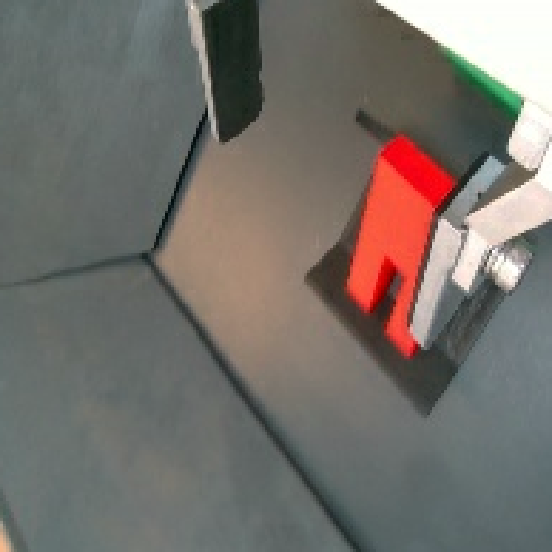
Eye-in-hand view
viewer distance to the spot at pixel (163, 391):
428 mm
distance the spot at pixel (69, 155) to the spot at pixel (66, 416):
188 mm
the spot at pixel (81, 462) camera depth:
404 mm
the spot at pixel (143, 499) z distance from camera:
388 mm
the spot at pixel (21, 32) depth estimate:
404 mm
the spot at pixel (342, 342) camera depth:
373 mm
